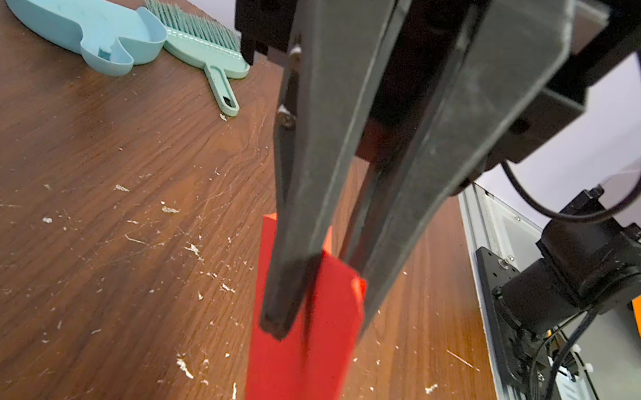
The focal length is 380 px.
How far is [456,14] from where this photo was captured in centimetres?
10.0

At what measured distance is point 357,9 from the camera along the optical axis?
8.5 cm

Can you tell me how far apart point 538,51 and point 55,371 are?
0.22m

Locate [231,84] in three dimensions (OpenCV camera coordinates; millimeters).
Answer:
(-107, -123, 465)

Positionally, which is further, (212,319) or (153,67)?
(153,67)

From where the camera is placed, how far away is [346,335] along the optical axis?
64 mm

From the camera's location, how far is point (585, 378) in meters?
0.44

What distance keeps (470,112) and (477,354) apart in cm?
33.8

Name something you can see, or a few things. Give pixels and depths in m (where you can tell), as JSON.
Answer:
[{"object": "light blue dustpan", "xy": [73, 17]}, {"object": "green hand brush", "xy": [196, 34], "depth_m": 0.488}]

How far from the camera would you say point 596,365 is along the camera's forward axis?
473mm

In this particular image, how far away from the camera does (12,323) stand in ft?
0.56

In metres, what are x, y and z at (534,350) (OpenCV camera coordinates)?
(0.214, 0.144, 0.389)

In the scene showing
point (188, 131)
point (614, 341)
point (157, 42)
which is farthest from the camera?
point (614, 341)

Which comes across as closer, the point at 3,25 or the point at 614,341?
the point at 3,25

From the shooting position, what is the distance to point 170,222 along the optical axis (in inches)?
10.58

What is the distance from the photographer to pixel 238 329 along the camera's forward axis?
9.32 inches

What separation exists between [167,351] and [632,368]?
2.000 ft

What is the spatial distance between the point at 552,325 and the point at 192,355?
373 millimetres
